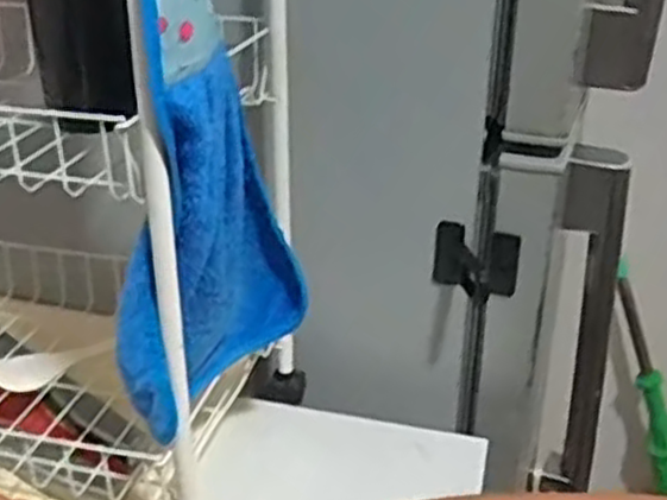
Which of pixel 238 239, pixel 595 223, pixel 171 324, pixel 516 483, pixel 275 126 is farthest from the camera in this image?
pixel 516 483

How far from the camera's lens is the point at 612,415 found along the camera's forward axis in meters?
1.489

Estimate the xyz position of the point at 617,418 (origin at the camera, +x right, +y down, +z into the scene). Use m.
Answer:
(0.472, 0.278, 1.492)

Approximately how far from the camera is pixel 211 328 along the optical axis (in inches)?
22.25

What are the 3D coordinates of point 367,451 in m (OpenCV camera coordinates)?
(0.028, 0.160, 0.720)

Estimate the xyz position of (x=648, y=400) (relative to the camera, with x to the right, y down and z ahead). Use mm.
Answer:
(496, 236, 1411)

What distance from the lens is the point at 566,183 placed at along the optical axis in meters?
0.702

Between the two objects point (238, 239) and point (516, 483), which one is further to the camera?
point (516, 483)

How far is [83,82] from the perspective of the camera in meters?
0.554

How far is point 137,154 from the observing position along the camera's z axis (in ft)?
1.508

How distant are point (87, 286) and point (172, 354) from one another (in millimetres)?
314

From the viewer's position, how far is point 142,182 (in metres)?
0.469

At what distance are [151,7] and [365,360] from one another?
17.66 inches

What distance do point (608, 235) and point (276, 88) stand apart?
30.0cm

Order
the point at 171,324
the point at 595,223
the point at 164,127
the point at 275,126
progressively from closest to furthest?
1. the point at 164,127
2. the point at 171,324
3. the point at 275,126
4. the point at 595,223

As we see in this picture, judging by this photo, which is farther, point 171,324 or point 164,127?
point 171,324

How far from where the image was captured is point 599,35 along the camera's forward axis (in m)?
0.622

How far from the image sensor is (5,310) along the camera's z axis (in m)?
0.844

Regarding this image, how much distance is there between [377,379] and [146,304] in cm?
33.1

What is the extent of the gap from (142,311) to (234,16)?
0.826ft

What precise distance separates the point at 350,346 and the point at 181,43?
0.413m

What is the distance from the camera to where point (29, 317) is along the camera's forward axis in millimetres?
865
